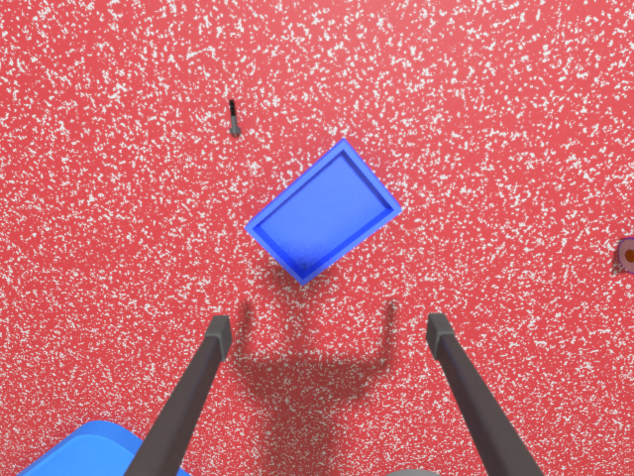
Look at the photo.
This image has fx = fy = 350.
Query: At what distance from the camera does the bolt at column 233, row 119 appear (centimeters)?
Result: 22.7 cm
Query: I need to know if the tray at column 324, row 213 is closer than 10 cm to the camera. (yes/no)
Result: no
Query: Please tell me the depth of the spot at pixel column 40, row 456 as seen from the camera. Measure in centimeters.
Result: 38.8 cm
Query: So how far is the spot at pixel column 63, row 58 from the bolt at column 233, row 119 (centimeters)?
Result: 11.6 cm
Query: At what distance from the camera does the spot at pixel column 498, row 193 appear (centimeters)?
Result: 24.1 cm
Query: Which one's further back, the spot at pixel column 63, row 58 or the spot at pixel column 19, row 273?
Result: the spot at pixel column 19, row 273
Query: Next, the distance between the spot at pixel column 40, row 456 and the tray at column 324, row 213. Measure in centimeters.
Result: 43.3 cm
